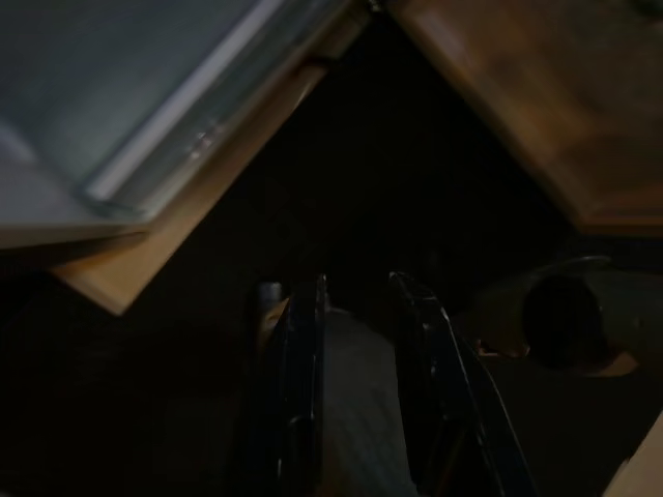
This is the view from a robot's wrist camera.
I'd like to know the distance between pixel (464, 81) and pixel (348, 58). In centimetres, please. ~17.7 cm
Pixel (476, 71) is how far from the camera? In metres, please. ~0.599 m
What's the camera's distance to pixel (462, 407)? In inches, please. ~2.6 in
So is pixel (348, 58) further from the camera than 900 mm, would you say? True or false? false
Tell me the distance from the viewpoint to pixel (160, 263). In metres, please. ~0.617 m
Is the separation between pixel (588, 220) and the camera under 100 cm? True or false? true
